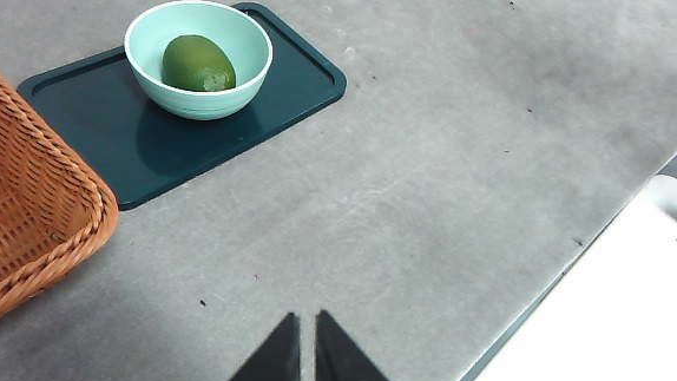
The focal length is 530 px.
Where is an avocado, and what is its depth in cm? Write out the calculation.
Position in the image: (196, 65)
Endpoints: (163, 63), (231, 63)
Apparent size = 231 - 163 = 68 px
True size ≈ 5.9 cm
Depth = focal length · true size / apparent size = 530 · 5.9 / 68 = 46.0 cm
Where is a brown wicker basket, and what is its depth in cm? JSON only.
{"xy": [20, 210], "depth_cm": 38.9}
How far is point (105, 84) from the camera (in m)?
0.49
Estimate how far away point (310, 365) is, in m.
0.36
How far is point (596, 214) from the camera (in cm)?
48.5
